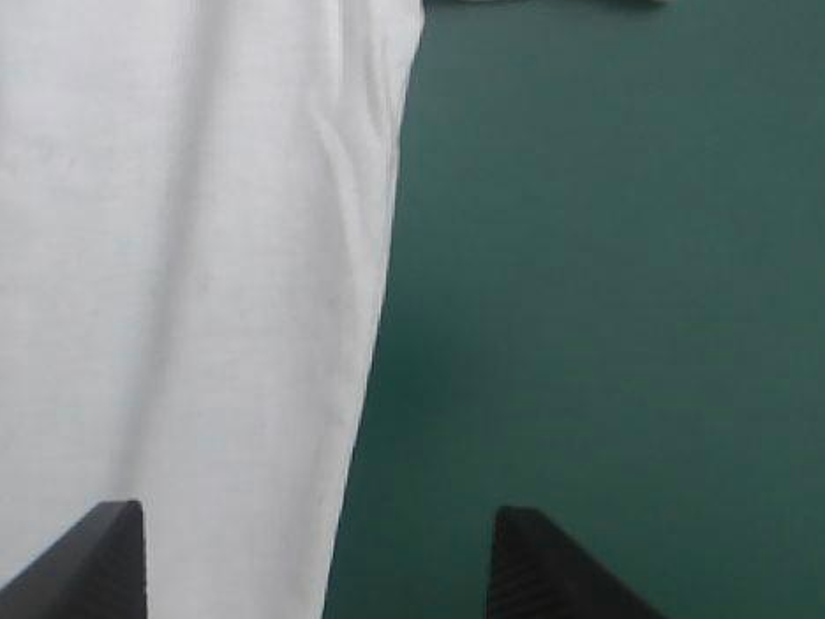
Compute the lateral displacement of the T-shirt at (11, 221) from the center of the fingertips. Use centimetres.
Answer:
Estimate: 7.5 cm left.
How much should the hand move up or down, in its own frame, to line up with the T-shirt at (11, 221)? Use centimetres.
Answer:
It's 2.4 cm up in the gripper's frame.
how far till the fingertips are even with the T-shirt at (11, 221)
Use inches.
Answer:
It's 4.3 in.
